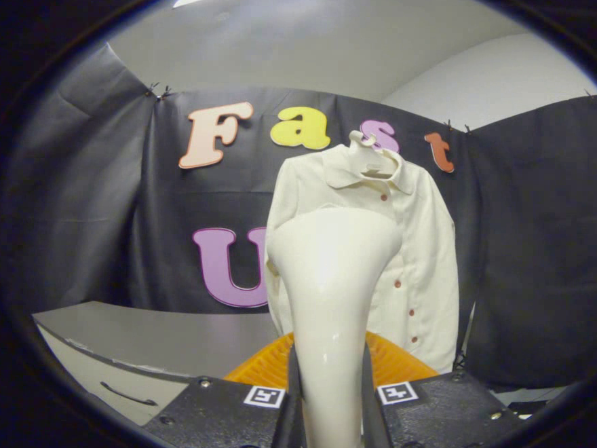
### If I'm looking through this camera, how far away is the shirt near [408, 256]? (in cm) Number only.
39.7

### At what distance from the camera does the spot at pixel [347, 292] appear? (in cm) Number only.
11.0

### please estimate depth for the spot at pixel [479, 182]
(in cm) Number only.
93.5

